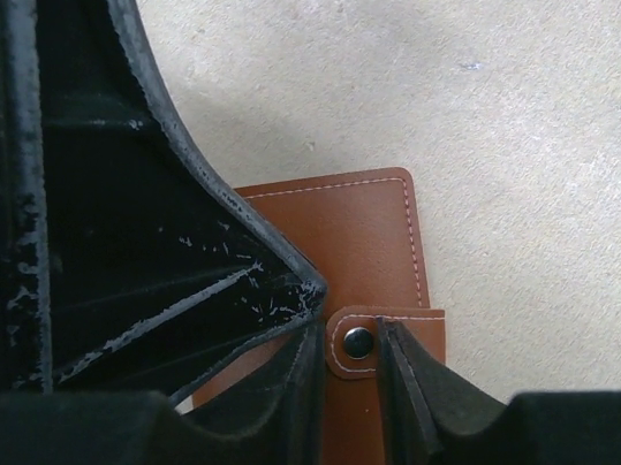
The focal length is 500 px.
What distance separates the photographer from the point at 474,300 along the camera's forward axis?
0.167 metres

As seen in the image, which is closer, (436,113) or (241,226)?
(241,226)

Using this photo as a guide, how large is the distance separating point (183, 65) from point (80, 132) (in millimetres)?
108

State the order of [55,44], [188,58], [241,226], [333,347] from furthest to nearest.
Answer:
[188,58] → [333,347] → [241,226] → [55,44]

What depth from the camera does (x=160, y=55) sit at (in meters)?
0.176

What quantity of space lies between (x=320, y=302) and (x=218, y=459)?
9.6 cm

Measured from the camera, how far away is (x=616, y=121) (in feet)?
0.533

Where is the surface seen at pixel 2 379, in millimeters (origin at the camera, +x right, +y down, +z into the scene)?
(-42, 20, 73)

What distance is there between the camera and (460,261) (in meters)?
0.168

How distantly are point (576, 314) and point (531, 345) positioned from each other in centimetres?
1.9

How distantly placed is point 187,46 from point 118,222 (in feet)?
0.350

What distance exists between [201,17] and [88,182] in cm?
11.4

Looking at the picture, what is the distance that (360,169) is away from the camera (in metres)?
0.170

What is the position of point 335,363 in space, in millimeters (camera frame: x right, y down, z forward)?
(8, 39, 151)

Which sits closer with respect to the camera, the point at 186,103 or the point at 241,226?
the point at 241,226

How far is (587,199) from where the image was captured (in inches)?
6.44

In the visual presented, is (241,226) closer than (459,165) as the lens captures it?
Yes

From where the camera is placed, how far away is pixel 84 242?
0.282 ft

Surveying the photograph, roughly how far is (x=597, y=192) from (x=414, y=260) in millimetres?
70

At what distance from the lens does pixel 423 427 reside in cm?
6.8

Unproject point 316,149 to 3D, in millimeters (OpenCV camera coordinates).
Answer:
(2, -29, 171)

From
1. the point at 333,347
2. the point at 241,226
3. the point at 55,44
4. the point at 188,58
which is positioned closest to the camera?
the point at 55,44

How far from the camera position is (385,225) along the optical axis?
0.510 feet
